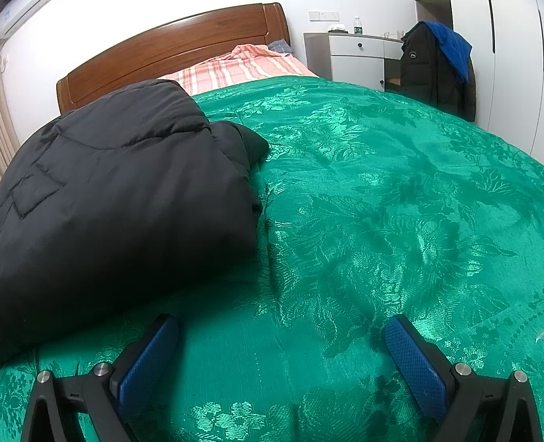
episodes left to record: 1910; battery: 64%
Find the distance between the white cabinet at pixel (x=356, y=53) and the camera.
around 1.29 m
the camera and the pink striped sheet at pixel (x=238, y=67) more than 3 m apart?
no
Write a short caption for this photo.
A gripper reaches over a bed with a shiny green floral cover and a dark puffy garment lying on it.
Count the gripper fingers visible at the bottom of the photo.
There are two gripper fingers visible.
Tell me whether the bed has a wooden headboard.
Yes, the bed has a wooden headboard.
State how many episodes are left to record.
There are 1910 episodes left to record.
